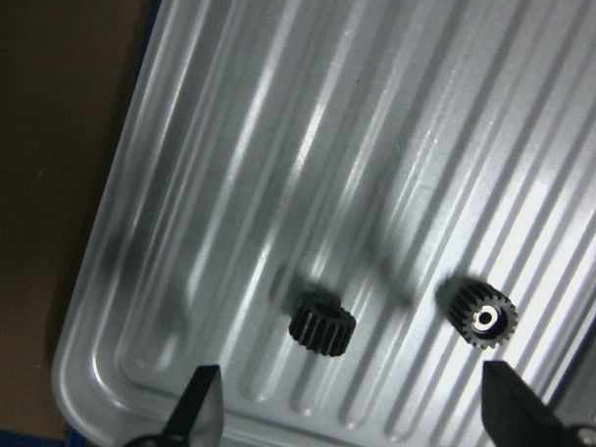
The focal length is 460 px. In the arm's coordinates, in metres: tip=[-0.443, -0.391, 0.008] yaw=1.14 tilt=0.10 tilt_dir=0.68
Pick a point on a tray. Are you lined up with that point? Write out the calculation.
Tray: pixel (294, 124)
Where the gripper would land: (344, 360)
Gap right in the picture ≈ -0.017 m
Gap up in the picture ≈ 0.087 m
Picture right, in the arm's axes = (cos(yaw), sin(yaw)) = (cos(1.14), sin(1.14)) = (0.418, 0.909)
Picture up, in the arm's axes = (-sin(yaw), cos(yaw)) = (-0.909, 0.418)
Move = gap right × picture right + gap up × picture up = -0.017 × (0.418, 0.909) + 0.087 × (-0.909, 0.418) = (-0.086, 0.021) m
New position = tip + move = (-0.443, -0.391) + (-0.086, 0.021) = (-0.529, -0.370) m
Length of the move = √((-0.086)² + 0.021²) = 0.089 m
Lined up (within 0.02 m)? 0.089 ≥ 0.02, so no
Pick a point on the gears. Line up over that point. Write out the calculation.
Gears: pixel (323, 329)
Where the gripper would land: (344, 360)
Gap right in the picture ≈ -0.010 m
Gap up in the picture ≈ 0.021 m
Picture right, in the arm's axes = (cos(yaw), sin(yaw)) = (cos(1.14), sin(1.14)) = (0.418, 0.909)
Picture up, in the arm's axes = (-sin(yaw), cos(yaw)) = (-0.909, 0.418)
Move = gap right × picture right + gap up × picture up = -0.010 × (0.418, 0.909) + 0.021 × (-0.909, 0.418) = (-0.023, 0.000) m
New position = tip + move = (-0.443, -0.391) + (-0.023, 0.000) = (-0.466, -0.391) m
Length of the move = √((-0.023)² + 0.000²) = 0.023 m
Lined up already (within 0.02 m)? 0.023 ≥ 0.02, so no
